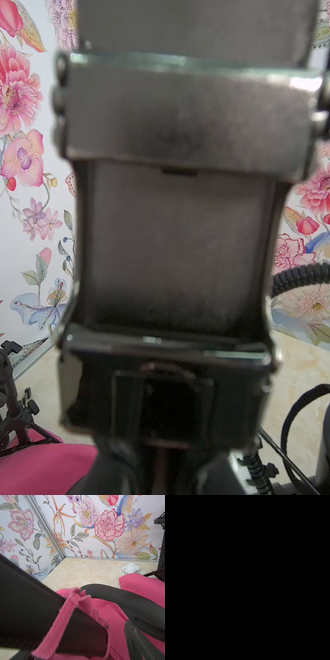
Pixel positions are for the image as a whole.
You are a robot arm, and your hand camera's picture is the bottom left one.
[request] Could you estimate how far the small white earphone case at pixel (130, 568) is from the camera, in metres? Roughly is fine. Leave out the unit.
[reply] 0.37
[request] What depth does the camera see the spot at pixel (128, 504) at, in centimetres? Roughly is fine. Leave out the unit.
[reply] 32
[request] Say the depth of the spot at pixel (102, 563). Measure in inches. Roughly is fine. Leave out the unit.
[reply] 19
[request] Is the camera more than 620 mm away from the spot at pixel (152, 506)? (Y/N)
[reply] N.
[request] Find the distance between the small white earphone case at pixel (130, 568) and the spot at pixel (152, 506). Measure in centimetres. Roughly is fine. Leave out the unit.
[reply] 21
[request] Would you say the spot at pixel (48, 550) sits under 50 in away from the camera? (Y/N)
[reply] Y.
